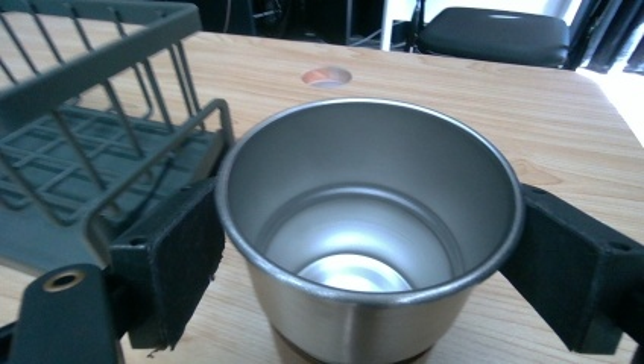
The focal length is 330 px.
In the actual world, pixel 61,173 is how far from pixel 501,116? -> 29.9 cm.
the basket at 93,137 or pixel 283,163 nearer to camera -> Pixel 283,163.
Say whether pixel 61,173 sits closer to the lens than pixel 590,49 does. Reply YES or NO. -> YES.
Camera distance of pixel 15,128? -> 8.3 cm.
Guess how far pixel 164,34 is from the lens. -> 12.4 cm.
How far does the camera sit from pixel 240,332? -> 14.0 cm.
